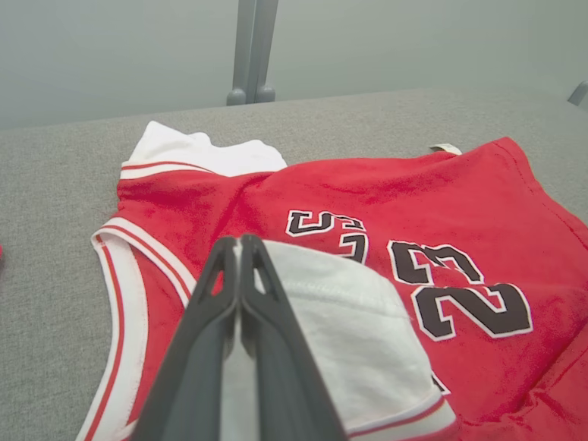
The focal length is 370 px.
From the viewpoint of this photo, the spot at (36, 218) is 26 centimeters away.
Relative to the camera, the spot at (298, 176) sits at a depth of 31 centimeters.
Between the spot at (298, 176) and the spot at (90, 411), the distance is 22 centimeters.
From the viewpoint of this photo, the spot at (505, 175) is 41 centimeters away.
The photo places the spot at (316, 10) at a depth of 72 centimeters.
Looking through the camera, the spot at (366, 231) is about 30 centimeters away.
